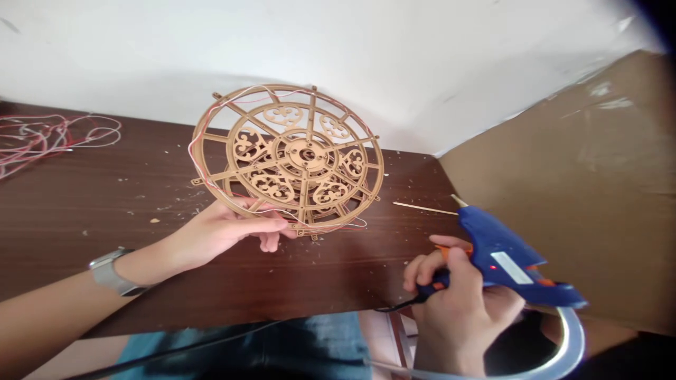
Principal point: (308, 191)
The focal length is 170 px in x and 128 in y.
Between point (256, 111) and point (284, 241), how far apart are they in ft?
0.779

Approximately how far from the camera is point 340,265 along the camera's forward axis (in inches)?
10.02

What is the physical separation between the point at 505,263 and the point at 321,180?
200mm

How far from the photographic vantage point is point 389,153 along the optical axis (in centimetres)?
41.7

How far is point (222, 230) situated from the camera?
0.166m

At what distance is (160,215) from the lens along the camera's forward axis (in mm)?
242

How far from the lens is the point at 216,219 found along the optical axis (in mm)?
174

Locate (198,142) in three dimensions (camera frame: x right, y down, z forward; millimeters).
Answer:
(-121, -72, 187)

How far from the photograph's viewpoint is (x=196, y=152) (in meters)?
0.186

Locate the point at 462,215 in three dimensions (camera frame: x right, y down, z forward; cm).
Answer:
(15.8, 3.2, 17.5)

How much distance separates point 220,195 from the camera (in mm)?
189

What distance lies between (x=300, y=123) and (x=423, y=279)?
11.17 inches

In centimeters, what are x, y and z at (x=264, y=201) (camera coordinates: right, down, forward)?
(-5.2, 1.4, 20.1)

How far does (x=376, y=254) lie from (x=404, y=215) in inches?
4.63

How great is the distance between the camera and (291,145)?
8.86 inches

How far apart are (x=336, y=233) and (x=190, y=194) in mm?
245

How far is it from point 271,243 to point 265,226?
0.032 meters

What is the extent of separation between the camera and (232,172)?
0.197m
